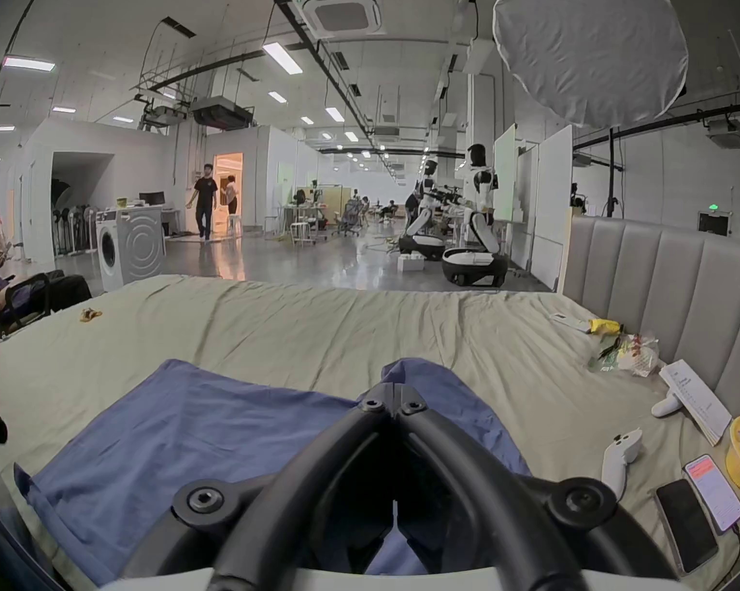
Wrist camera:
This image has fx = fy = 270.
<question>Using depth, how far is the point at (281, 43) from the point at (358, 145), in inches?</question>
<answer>166.0 inches.</answer>
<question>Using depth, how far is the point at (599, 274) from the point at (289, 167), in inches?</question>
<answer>304.7 inches.</answer>
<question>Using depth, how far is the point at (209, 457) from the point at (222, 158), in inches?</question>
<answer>323.7 inches.</answer>
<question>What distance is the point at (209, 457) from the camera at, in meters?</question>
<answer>0.303 meters.</answer>
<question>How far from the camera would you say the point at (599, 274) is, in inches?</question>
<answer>28.5 inches.</answer>
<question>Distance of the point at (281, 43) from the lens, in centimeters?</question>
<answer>291.6 centimeters.</answer>
